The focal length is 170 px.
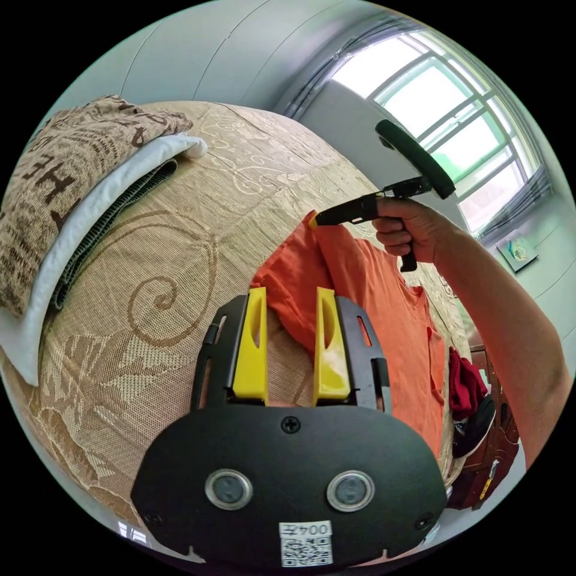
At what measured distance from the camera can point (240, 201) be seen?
258 millimetres

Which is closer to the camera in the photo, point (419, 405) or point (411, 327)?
point (419, 405)

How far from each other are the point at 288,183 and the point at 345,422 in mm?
441

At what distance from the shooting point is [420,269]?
0.84m

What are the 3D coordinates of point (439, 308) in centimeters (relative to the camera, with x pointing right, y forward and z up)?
(92.9, 81.7, -9.1)

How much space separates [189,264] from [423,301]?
744 mm

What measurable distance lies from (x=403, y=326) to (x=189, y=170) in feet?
1.96

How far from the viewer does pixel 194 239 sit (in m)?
0.19

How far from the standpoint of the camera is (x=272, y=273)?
229 millimetres

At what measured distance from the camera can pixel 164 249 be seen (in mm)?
163

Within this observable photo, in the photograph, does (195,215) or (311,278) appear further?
(311,278)

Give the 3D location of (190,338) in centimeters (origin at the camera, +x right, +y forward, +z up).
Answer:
(-10.0, 14.8, -4.4)

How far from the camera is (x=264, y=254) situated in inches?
9.51

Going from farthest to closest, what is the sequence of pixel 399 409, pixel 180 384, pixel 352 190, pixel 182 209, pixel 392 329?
pixel 352 190, pixel 392 329, pixel 399 409, pixel 182 209, pixel 180 384

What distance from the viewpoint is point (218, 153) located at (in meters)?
0.29

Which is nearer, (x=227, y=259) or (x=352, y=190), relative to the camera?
(x=227, y=259)

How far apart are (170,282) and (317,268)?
0.22 metres

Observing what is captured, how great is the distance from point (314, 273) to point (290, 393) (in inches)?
7.15

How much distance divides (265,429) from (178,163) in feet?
1.30

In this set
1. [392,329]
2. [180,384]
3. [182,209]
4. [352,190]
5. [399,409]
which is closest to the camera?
[180,384]

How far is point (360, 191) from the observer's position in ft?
2.42

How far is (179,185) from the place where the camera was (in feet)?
0.67

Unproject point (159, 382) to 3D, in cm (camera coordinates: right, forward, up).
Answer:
(-11.9, 11.4, -8.1)
